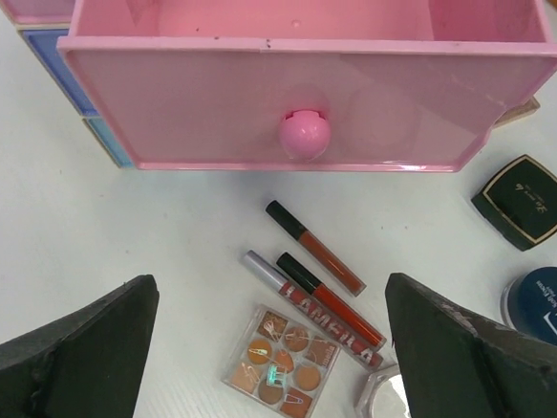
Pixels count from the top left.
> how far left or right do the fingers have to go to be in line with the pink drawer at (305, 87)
1.1 cm to the right
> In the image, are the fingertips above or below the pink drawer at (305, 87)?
below
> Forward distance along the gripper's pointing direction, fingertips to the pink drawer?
4.2 cm
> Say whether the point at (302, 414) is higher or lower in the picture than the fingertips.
lower
